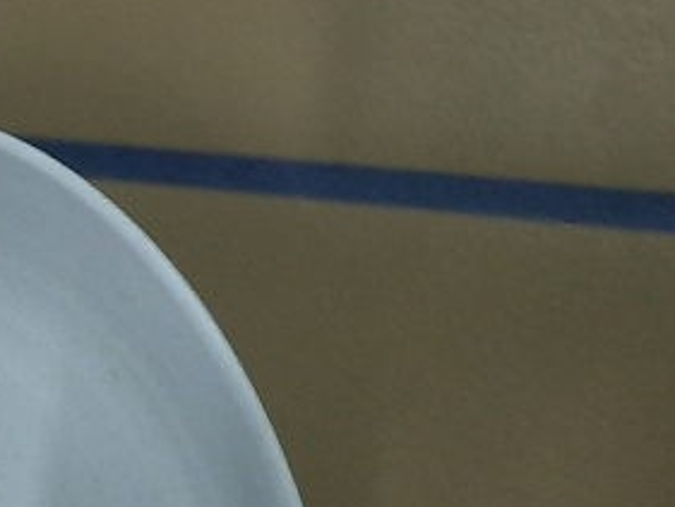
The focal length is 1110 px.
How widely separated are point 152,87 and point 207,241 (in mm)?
46

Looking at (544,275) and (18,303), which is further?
(544,275)

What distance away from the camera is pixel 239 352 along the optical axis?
0.906 feet

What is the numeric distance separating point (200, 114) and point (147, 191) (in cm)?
2.5

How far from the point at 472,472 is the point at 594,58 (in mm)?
106

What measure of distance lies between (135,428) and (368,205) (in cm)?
9.9

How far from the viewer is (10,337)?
210 mm

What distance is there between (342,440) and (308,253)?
4.6 cm

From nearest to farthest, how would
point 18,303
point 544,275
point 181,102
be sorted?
point 18,303, point 544,275, point 181,102

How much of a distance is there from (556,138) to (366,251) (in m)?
0.055

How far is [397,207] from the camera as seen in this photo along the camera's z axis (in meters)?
0.280

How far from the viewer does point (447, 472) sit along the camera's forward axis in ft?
0.871

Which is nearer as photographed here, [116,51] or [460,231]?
[460,231]

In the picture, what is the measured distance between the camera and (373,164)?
0.930 ft

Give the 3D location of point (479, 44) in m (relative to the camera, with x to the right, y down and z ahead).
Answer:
(0.036, -0.054, 0.286)

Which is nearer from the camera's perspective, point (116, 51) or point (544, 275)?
point (544, 275)

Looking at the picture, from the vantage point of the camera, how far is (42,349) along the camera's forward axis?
20.9 cm

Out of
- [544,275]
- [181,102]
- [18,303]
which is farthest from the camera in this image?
[181,102]

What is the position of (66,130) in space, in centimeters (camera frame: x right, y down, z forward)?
(-7.4, -3.3, 29.5)

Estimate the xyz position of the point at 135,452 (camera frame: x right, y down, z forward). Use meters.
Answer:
(-0.037, 0.036, 0.205)

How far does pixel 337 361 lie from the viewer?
0.898ft

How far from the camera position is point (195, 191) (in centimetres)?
28.7

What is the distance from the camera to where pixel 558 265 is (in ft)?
0.896
